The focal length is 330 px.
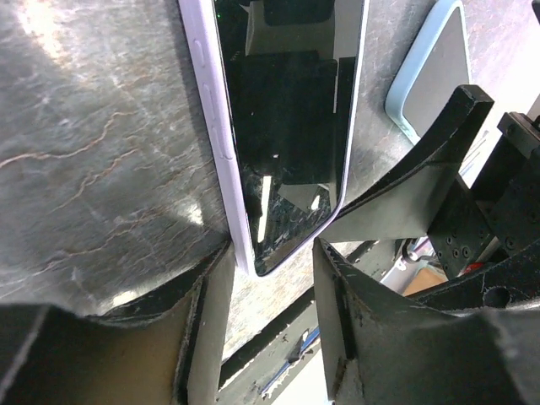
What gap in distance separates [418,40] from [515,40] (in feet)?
1.17

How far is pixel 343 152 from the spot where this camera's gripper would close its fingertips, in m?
0.06

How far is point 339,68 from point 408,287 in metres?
0.68

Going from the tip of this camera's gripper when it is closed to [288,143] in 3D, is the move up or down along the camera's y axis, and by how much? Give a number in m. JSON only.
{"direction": "up", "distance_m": 0.042}

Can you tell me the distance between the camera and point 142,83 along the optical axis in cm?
8.7

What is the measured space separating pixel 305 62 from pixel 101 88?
0.07m

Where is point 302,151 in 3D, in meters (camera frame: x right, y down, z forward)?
(0.012, -0.022, 0.138)

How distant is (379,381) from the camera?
2.39 inches

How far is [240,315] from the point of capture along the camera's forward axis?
19.4cm

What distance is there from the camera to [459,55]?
0.24 metres

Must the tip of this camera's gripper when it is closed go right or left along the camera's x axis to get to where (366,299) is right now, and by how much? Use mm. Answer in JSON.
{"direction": "right", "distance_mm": 24}

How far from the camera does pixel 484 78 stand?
40.2cm

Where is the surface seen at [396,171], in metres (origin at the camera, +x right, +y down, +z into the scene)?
(0.071, -0.019, 0.193)

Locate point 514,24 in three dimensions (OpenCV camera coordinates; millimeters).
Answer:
(279, -210, 382)

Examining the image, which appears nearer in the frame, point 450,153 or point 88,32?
point 88,32

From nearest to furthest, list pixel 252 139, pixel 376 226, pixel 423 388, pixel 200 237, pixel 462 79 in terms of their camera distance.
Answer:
pixel 423 388 < pixel 252 139 < pixel 200 237 < pixel 376 226 < pixel 462 79

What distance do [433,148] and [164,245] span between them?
0.15 m

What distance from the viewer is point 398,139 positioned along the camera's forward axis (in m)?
0.26

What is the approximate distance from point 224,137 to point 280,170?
0.04 metres

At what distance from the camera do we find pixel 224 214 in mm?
138

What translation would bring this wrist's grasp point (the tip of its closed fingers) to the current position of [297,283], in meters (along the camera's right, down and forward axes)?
(0.018, 0.038, 0.088)

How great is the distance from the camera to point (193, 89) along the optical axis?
99mm

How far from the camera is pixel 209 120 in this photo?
104mm

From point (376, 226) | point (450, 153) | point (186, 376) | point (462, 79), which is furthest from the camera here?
point (462, 79)

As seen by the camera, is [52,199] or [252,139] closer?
[52,199]

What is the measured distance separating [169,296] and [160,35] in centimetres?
6.7

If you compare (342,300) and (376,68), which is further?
(376,68)
